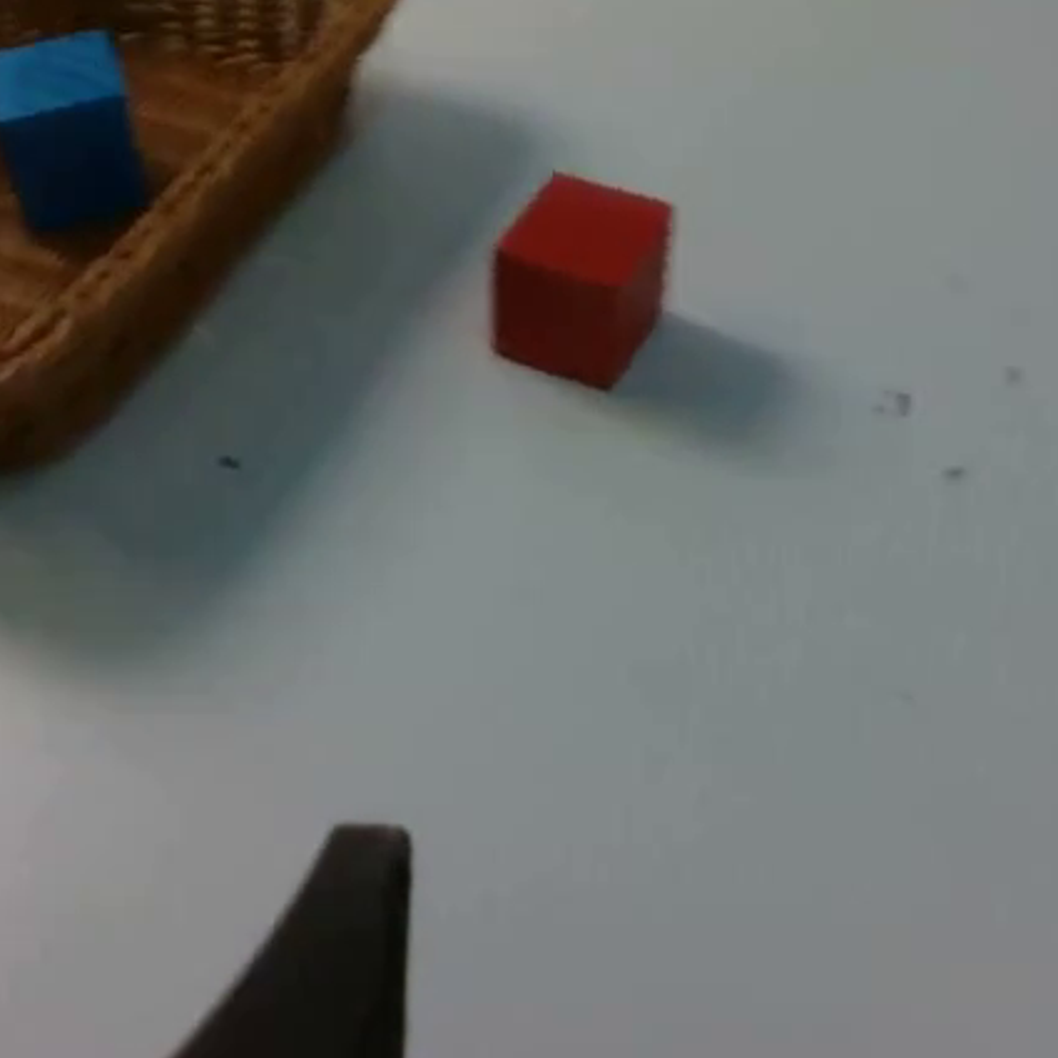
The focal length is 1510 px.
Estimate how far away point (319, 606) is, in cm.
49.4
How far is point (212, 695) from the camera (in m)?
0.473
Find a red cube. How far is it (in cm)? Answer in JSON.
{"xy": [578, 275], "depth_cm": 52.0}
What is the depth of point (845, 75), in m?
0.675
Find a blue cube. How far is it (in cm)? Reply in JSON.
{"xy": [63, 123], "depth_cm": 58.0}
